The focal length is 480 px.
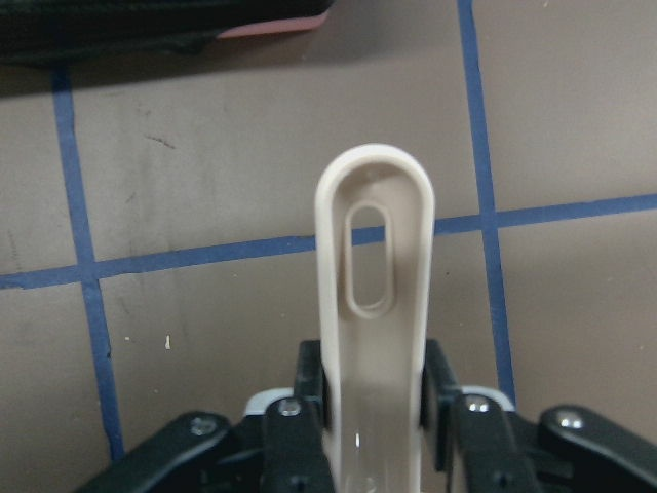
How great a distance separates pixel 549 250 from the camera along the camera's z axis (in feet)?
0.964

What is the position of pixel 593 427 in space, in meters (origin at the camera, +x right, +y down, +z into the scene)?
(0.053, 0.038, 0.100)

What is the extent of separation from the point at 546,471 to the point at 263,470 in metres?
0.048

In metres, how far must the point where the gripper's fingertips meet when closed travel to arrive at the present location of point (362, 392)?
0.011

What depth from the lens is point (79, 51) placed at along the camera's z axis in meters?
0.257

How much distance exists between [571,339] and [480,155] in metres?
0.127

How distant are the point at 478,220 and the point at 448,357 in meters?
0.086

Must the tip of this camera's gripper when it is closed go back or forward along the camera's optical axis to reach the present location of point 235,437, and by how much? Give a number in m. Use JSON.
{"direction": "back", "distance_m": 0.053}

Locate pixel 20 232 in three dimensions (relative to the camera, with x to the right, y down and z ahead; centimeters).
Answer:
(-18.1, -0.7, 27.4)

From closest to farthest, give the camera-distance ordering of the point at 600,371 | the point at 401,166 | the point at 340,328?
the point at 401,166
the point at 340,328
the point at 600,371

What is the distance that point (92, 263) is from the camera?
0.909 feet

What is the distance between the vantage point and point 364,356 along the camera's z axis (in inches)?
6.19

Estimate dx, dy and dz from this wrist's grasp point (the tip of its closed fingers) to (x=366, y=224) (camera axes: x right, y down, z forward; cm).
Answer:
(0.6, -5.1, 12.6)

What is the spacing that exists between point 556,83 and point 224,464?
28.6 centimetres

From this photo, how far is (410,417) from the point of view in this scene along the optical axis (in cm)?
15.2

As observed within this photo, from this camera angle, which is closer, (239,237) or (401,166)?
(401,166)

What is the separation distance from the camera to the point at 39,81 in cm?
27.2

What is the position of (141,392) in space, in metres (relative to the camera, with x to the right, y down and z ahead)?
(-0.115, 0.087, 0.282)

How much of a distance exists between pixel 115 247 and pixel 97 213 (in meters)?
0.022

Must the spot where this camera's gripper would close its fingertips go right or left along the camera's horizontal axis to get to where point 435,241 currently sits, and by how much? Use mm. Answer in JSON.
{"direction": "right", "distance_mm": 48}

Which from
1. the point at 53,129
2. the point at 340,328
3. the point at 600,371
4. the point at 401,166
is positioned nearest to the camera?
the point at 401,166

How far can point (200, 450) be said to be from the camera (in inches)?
3.77

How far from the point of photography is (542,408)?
0.975 ft

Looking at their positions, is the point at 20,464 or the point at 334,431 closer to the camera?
the point at 334,431

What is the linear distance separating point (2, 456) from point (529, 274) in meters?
0.330

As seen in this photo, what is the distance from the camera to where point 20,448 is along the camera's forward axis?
27.8 centimetres

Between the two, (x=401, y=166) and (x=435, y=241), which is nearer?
(x=401, y=166)
